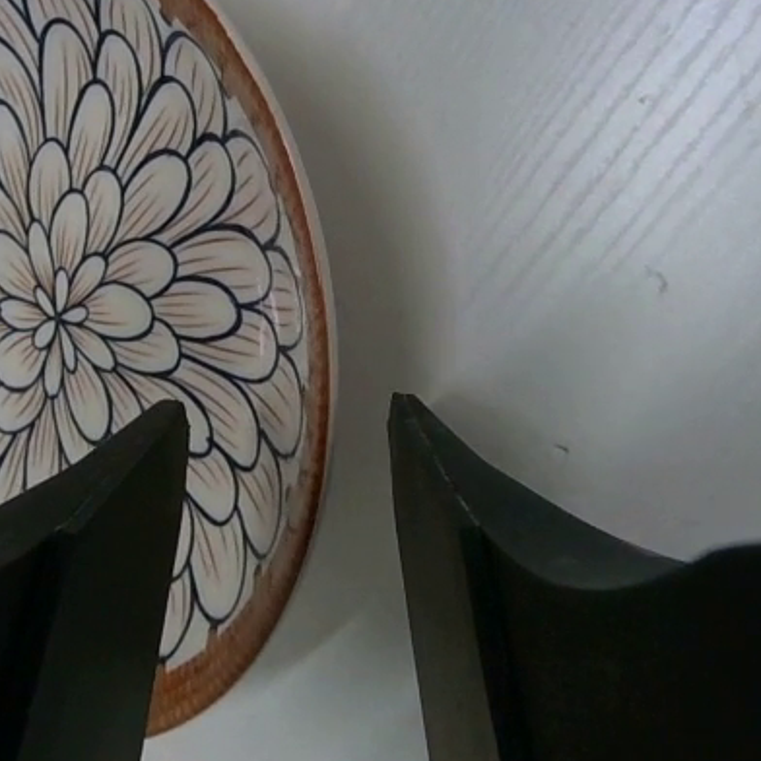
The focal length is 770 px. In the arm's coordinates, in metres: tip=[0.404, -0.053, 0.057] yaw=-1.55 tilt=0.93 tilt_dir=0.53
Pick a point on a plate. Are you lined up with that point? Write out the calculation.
Plate: pixel (35, 212)
Going straight down, the gripper lands at: (360, 389)
Offset right in the image: about -0.092 m
Offset up in the image: about 0.042 m
Image right, in the arm's axes = (cos(yaw), sin(yaw)) = (cos(-1.55), sin(-1.55)) = (0.021, -1.000)
Image up, in the arm's axes = (-sin(yaw), cos(yaw)) = (1.000, 0.021)
Move = offset right * image right + offset up * image up = -0.092 * (0.021, -1.000) + 0.042 * (1.000, 0.021) = (0.040, 0.093) m
New position = tip + move = (0.404, -0.053) + (0.040, 0.093) = (0.444, 0.040) m
Length of the move = sqrt(0.040^2 + 0.093^2) = 0.101 m
Lined up (within 0.02 m)? 0.101 >= 0.02, so no
